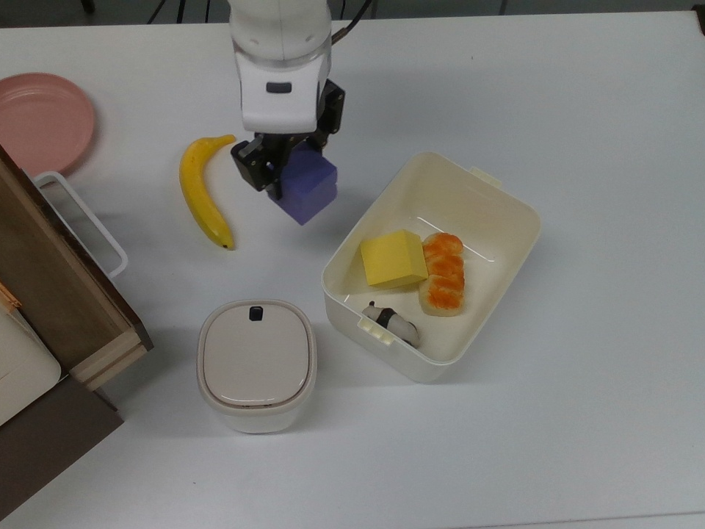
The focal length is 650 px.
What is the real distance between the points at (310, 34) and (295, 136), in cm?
14.2
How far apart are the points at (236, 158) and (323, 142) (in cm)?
11.4
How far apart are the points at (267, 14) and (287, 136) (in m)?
0.167
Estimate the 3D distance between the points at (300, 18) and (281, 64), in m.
0.045
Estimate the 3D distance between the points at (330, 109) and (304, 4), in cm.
20.7
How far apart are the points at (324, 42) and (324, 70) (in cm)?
2.4
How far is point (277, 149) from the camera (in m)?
0.671
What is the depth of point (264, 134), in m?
0.653
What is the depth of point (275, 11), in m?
0.502
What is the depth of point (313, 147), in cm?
74.0
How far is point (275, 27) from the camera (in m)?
0.520
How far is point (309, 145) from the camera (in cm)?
74.5
